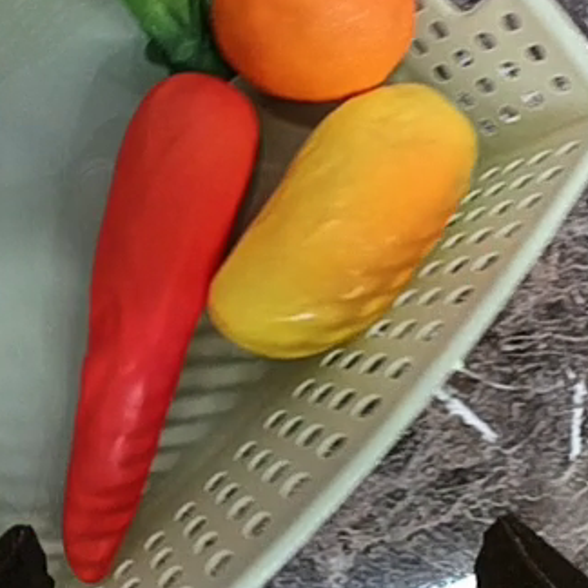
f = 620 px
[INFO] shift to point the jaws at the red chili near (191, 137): Left 0.023 meters and up 0.033 meters.
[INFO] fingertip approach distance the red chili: 0.131 meters.
